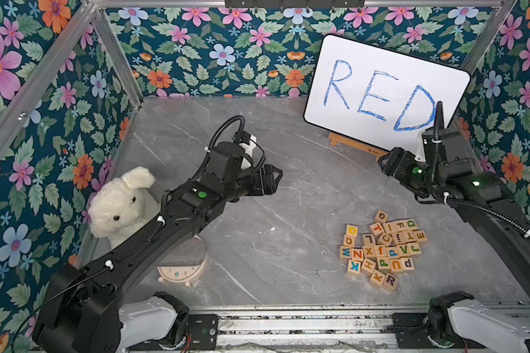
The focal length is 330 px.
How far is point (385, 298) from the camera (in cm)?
80.4
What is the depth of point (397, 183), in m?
1.009
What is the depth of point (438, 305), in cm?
66.6
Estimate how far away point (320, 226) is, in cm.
92.0
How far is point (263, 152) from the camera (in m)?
0.683
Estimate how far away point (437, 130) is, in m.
0.576
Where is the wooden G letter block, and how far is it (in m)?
(381, 215), 0.906 m
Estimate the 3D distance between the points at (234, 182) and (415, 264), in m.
0.529
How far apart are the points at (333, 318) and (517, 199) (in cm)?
63.0
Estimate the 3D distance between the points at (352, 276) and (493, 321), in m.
0.333
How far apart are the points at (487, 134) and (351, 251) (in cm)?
61.8
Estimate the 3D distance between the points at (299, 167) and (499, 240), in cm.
61.1
